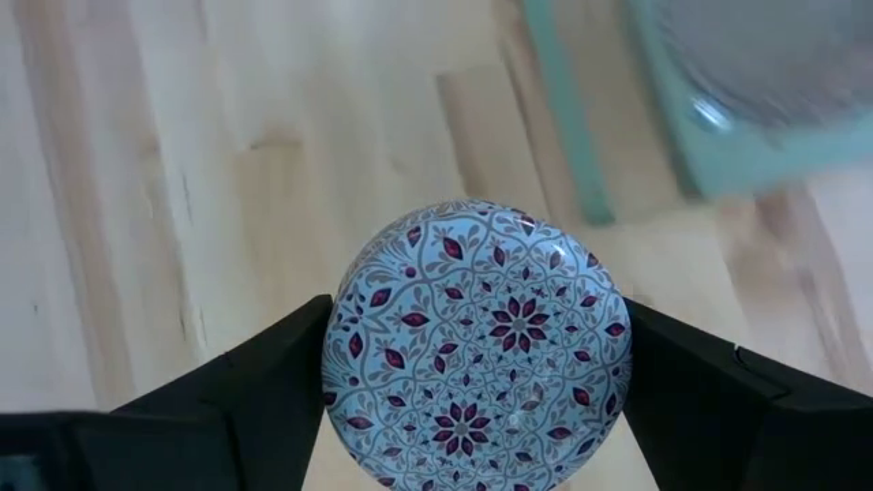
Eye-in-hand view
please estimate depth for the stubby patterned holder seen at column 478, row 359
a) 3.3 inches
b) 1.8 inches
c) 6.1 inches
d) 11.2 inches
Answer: a
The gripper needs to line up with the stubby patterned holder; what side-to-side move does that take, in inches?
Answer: left 0.1 inches
